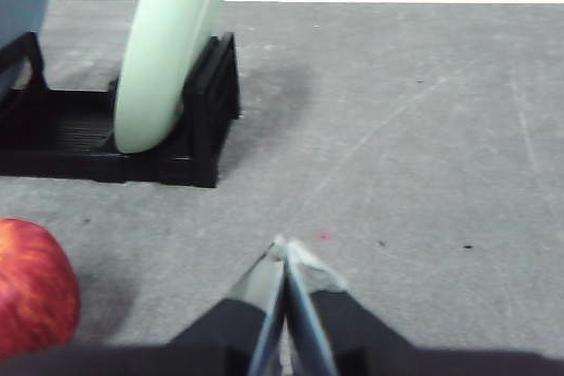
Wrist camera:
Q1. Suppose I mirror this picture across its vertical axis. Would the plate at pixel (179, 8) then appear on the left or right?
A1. right

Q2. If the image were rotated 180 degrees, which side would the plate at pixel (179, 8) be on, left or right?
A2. right

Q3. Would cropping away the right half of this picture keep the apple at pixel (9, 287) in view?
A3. yes

